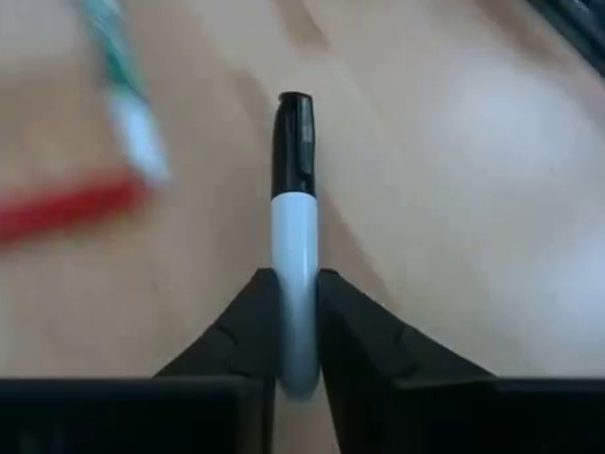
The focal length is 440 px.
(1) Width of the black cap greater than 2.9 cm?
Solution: no
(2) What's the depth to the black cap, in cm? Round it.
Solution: 12
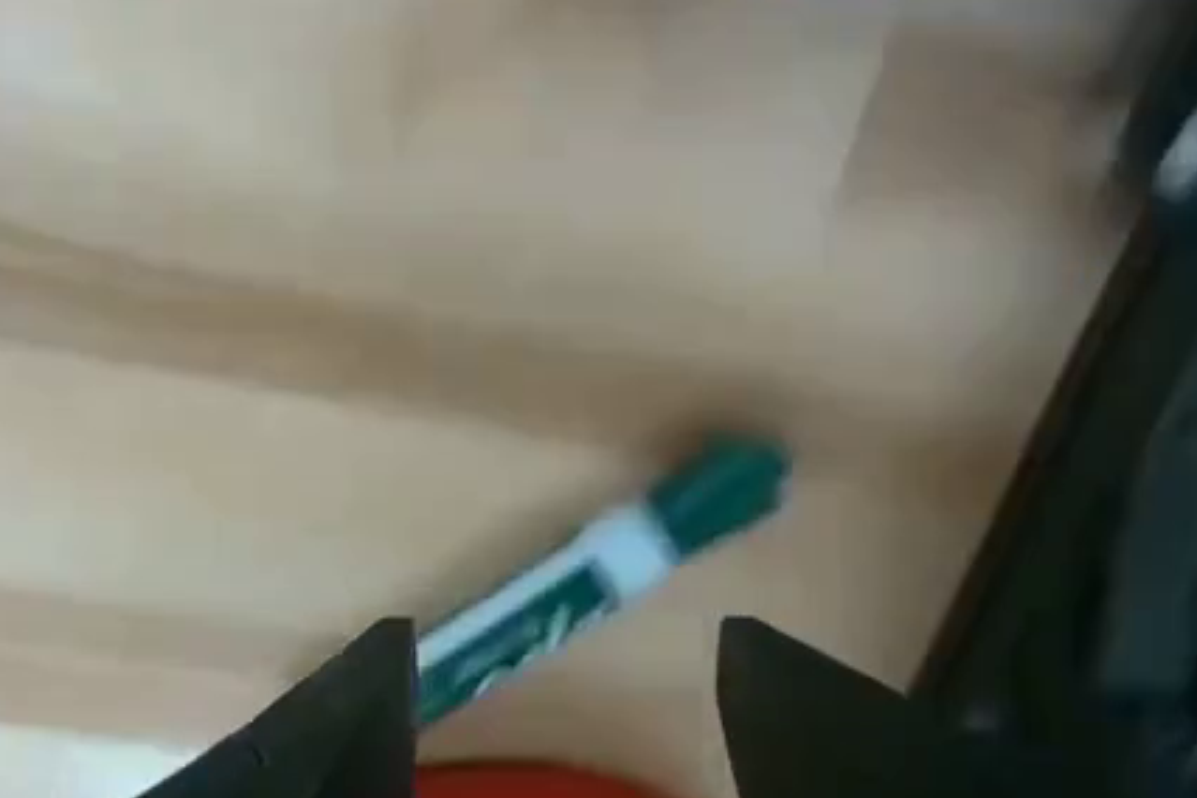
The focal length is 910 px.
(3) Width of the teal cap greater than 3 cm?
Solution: no
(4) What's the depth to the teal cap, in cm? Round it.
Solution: 19
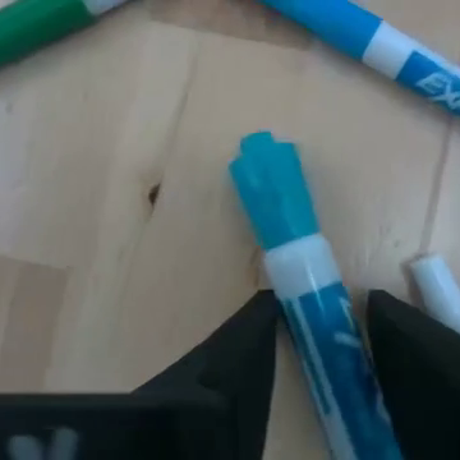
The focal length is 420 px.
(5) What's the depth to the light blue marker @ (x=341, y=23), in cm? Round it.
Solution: 11
